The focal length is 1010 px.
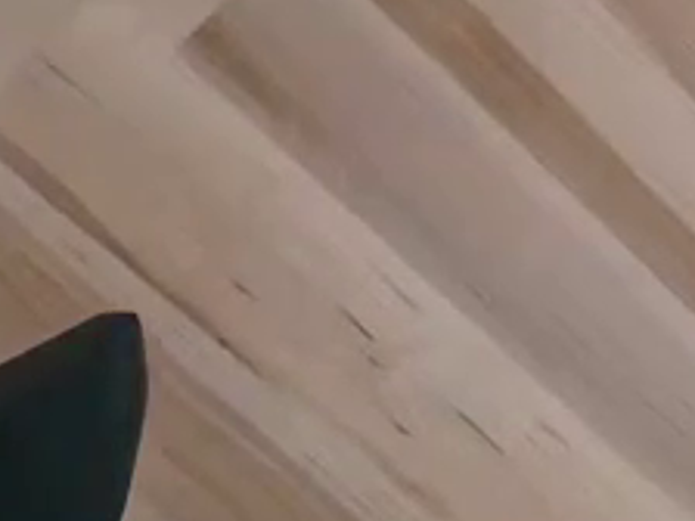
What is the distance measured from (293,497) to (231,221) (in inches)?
2.90

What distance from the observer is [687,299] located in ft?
0.926

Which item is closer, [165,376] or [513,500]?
[165,376]

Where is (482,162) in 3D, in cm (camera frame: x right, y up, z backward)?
(3.6, 2.6, -26.7)

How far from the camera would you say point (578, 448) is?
0.924ft

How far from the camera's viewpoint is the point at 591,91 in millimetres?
271

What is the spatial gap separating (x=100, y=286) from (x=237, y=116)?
2.10 inches

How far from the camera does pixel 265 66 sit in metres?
0.254

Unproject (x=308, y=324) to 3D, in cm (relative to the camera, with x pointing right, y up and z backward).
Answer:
(-0.9, -1.6, -26.3)

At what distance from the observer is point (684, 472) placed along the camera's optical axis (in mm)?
289

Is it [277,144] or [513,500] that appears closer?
[277,144]

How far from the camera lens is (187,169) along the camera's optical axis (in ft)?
0.829

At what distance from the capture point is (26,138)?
245 millimetres

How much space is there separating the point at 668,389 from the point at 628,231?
0.047 meters

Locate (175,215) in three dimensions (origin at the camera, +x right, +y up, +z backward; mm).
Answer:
(-42, 12, -254)

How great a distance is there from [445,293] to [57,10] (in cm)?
12.0

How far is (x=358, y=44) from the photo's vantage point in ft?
0.845

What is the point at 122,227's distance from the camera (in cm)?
25.1

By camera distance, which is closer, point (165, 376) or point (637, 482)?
point (165, 376)

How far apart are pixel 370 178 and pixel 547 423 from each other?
84 millimetres

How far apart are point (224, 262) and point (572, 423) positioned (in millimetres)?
106
